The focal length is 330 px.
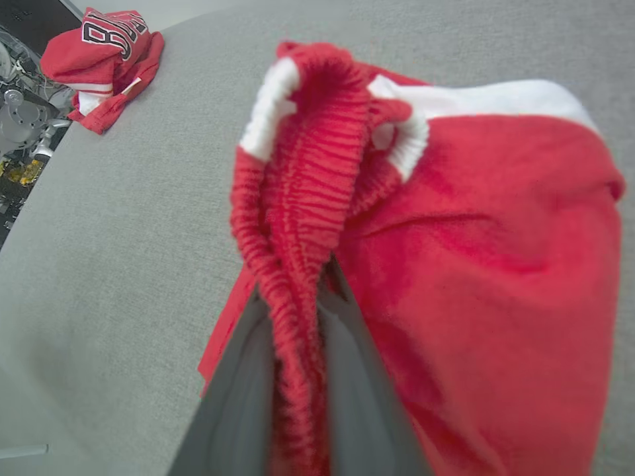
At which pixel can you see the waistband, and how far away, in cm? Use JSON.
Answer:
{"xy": [293, 197], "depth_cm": 9.5}

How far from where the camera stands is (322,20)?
27.9 cm

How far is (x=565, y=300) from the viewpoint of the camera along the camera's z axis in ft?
0.40

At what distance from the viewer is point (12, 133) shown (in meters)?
0.97

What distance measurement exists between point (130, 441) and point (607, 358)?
26.8 centimetres

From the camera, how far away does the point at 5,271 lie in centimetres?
36.7

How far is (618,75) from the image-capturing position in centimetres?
15.8

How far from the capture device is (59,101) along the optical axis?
0.99m

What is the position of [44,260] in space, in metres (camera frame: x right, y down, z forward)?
(-0.287, 0.023, 0.323)

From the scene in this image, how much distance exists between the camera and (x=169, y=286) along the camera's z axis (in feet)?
0.75

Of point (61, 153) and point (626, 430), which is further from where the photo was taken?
point (61, 153)

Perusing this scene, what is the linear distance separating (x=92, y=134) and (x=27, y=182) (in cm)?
88.7

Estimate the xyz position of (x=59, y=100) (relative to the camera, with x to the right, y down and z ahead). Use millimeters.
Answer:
(-837, -447, 992)

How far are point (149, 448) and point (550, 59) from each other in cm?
33.4

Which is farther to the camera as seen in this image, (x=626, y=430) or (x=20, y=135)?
(x=20, y=135)

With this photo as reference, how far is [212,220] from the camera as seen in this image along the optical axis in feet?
0.76

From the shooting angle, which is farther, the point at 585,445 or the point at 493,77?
the point at 493,77

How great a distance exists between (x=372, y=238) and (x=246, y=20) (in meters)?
0.32
